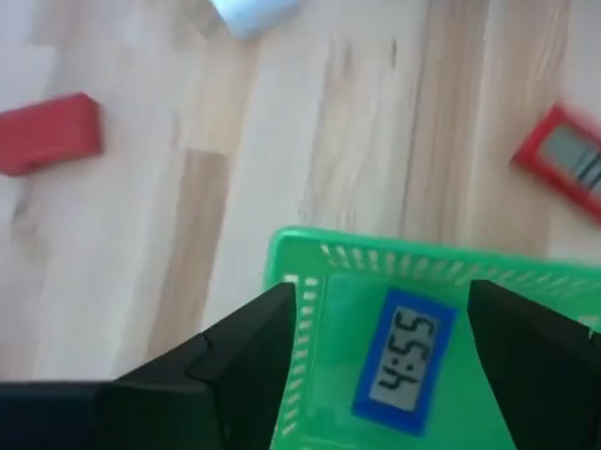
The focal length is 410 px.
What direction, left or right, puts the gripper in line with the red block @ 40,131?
left

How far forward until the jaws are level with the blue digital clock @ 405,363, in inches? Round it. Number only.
3

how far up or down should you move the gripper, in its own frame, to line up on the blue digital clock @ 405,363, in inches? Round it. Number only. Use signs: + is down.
3

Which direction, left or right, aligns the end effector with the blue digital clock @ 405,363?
right

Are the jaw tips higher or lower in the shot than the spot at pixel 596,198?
Lower.

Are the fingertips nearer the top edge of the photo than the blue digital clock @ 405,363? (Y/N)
Y.

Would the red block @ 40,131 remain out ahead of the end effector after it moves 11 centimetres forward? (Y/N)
Y.

